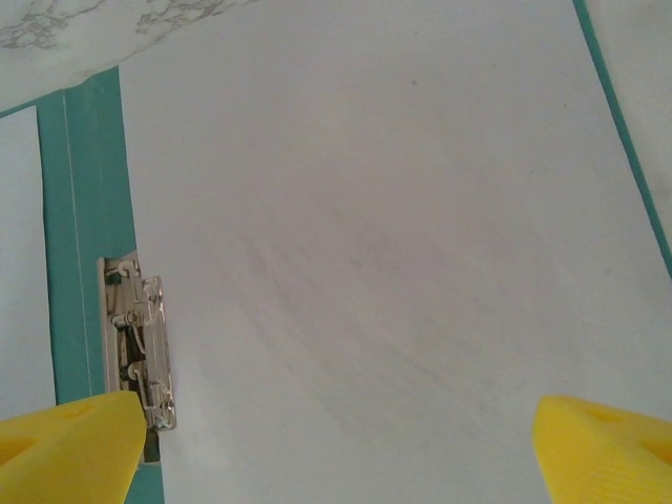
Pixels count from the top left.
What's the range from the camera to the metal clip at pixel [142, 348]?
19.6 centimetres
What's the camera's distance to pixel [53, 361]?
21.0 centimetres
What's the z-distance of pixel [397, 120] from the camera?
17.6 centimetres
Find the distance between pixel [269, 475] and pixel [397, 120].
15.9 centimetres
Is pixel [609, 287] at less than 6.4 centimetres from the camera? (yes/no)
No
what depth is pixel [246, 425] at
17.7 centimetres
